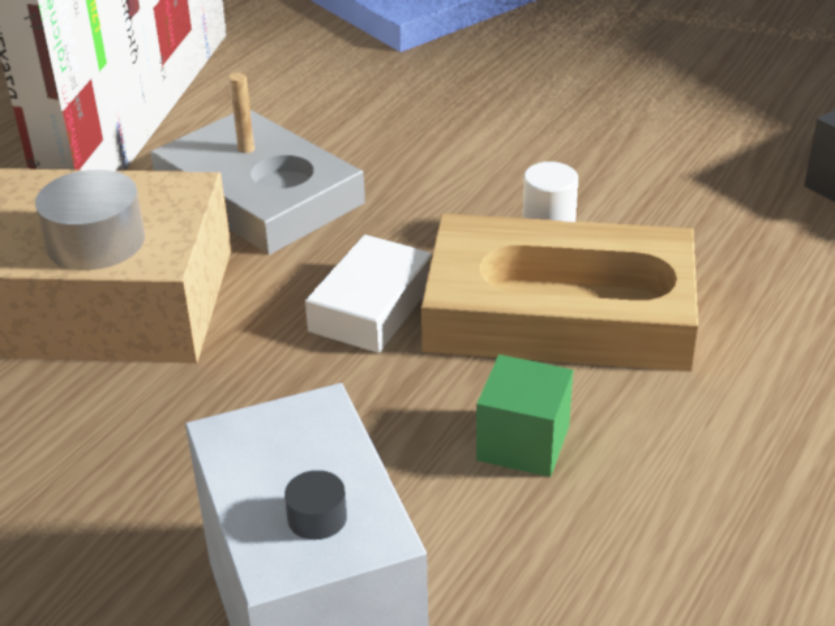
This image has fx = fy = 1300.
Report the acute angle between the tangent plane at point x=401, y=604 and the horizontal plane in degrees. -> 90°
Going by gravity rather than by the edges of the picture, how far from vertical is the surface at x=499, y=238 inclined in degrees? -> 90°
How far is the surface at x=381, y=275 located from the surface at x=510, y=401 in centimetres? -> 10 cm
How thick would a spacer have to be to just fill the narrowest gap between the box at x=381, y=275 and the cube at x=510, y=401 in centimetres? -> 6 cm
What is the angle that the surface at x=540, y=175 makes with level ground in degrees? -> 0°
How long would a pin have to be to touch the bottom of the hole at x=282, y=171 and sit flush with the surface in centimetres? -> 1 cm
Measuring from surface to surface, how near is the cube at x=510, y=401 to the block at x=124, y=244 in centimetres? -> 12 cm
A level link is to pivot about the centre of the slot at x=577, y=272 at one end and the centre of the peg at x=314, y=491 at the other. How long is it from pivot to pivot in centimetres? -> 19 cm
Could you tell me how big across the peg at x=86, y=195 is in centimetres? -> 4 cm
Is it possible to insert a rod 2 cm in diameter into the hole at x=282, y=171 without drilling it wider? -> yes
